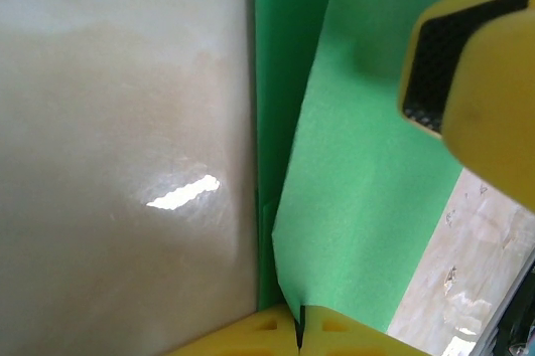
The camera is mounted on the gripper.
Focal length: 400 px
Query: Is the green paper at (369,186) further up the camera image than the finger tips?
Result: Yes
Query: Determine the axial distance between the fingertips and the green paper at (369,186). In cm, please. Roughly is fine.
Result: 2 cm
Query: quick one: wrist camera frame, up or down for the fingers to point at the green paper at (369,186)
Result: Up
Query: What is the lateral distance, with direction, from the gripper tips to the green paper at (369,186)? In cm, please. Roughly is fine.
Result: Right: 2 cm
